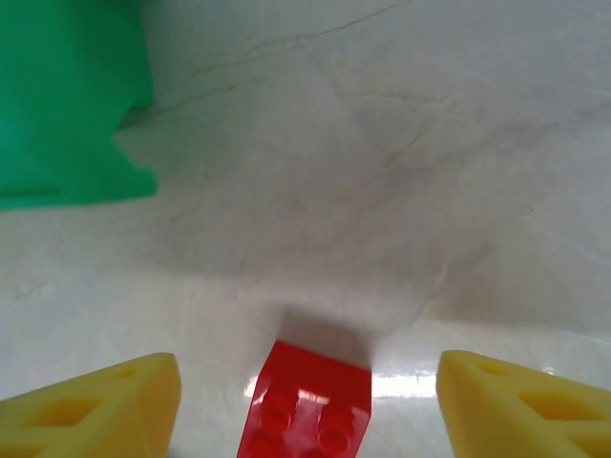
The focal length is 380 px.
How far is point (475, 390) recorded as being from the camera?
0.241ft

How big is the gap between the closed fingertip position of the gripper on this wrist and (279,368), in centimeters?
1.5

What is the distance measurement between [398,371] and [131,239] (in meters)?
0.093

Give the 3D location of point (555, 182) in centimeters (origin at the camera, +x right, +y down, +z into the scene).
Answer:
(6.4, -1.2, 9.4)

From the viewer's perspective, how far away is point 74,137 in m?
0.066

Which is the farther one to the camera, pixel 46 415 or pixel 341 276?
pixel 341 276

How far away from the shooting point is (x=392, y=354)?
112 millimetres

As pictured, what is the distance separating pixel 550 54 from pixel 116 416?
12.0 cm

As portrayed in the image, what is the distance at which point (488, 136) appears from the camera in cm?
9.4

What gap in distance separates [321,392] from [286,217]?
4.9 cm

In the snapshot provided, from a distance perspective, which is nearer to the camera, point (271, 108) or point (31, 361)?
point (271, 108)

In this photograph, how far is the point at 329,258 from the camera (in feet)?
0.357

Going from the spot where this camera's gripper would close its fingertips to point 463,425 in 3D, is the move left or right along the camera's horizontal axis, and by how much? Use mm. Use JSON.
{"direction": "right", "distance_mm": 33}

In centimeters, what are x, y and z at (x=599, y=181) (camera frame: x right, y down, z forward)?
(7.4, -1.2, 9.2)

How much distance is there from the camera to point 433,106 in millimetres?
95

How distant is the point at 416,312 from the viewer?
0.108m

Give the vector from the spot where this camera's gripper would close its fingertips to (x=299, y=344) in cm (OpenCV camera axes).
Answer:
(-0.2, 0.1, 2.4)

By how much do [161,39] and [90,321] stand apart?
0.095 meters

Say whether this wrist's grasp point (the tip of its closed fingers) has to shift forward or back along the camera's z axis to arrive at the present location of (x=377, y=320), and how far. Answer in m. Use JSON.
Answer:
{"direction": "forward", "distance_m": 0.018}

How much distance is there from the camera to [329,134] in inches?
3.99

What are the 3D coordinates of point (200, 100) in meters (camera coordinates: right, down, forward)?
(-0.029, -0.037, 0.106)

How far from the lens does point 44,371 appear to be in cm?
13.9

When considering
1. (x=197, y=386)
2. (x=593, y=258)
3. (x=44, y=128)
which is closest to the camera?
(x=44, y=128)

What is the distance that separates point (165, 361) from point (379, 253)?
0.202 feet

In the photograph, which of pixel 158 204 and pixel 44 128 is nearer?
pixel 44 128

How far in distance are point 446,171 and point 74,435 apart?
0.314ft

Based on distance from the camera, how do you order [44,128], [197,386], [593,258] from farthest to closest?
[197,386] → [593,258] → [44,128]
